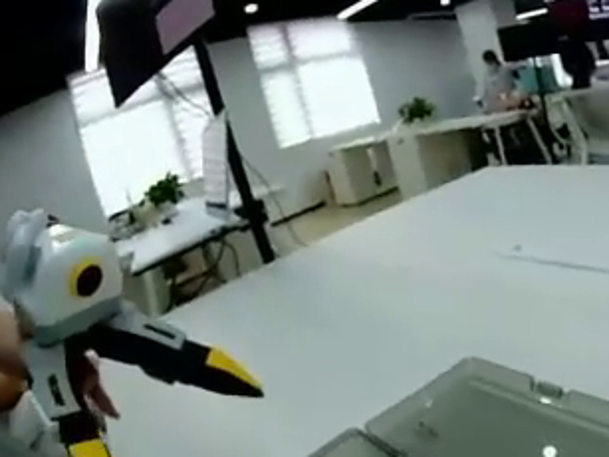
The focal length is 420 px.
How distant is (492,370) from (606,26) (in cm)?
260.8

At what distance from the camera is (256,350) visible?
1.703 feet

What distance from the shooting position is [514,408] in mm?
244

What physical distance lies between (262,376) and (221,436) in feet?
0.327

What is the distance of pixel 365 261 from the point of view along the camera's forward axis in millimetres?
722

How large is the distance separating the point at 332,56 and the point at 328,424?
5.511 meters

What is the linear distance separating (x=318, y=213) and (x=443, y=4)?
11.765 feet

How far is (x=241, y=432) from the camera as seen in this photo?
0.362 metres

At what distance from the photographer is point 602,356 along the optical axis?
280 millimetres

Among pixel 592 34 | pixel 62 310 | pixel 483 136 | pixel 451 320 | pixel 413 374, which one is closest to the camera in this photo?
pixel 62 310

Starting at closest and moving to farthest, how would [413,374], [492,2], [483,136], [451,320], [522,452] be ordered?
1. [522,452]
2. [413,374]
3. [451,320]
4. [483,136]
5. [492,2]

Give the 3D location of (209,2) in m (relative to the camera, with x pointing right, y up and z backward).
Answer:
(-0.203, 0.447, -0.737)

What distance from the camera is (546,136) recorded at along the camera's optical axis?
3.355 m

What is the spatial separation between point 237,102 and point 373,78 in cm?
192.5

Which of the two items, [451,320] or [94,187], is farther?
[94,187]

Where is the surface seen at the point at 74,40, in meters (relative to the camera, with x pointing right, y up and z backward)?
(-2.503, 2.033, -3.672)

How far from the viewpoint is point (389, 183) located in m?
4.894

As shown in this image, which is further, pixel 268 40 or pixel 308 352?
pixel 268 40

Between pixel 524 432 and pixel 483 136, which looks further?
pixel 483 136

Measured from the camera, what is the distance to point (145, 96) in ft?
14.687

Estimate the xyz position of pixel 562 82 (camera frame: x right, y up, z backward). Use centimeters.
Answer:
(222.7, 140.8, -311.1)

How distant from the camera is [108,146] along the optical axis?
4352 mm

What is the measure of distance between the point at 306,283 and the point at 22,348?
0.517 metres
